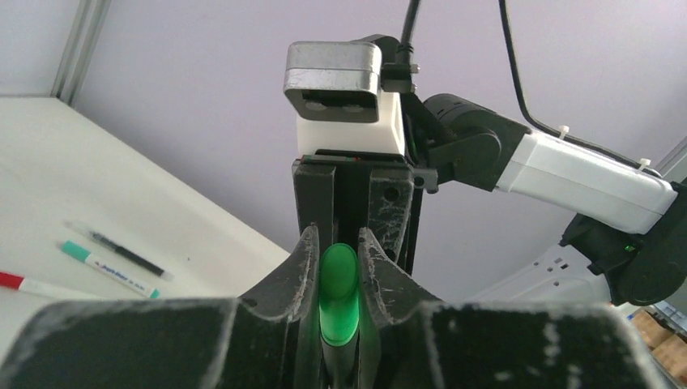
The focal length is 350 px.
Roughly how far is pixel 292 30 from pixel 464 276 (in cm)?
57.7

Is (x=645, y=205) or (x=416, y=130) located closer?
(x=416, y=130)

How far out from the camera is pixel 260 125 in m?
0.682

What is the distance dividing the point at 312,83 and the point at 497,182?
17.8cm

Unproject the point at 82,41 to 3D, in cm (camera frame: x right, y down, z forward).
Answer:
(-49.6, -29.0, 64.9)

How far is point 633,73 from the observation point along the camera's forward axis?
576 millimetres

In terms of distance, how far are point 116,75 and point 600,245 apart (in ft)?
2.788

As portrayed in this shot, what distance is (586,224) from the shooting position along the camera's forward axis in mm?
351

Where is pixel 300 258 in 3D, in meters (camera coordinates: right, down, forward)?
(-0.014, 0.020, 0.109)

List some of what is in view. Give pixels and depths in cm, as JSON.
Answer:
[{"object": "red-ended white pen", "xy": [32, 285], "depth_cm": 33.5}, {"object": "bright green cap", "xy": [339, 296], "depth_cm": 12.1}, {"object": "thin dark pen", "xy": [125, 251], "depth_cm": 42.3}, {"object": "teal-ended white pen", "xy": [109, 270], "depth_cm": 39.6}]

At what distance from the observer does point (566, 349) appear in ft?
0.103

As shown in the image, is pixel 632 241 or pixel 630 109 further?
pixel 630 109

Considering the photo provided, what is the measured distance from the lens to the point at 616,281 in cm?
33.6

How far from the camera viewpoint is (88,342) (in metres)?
0.032

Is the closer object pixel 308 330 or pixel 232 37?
pixel 308 330

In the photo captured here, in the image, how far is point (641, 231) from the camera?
31.9 cm

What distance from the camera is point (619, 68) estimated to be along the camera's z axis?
22.73 inches
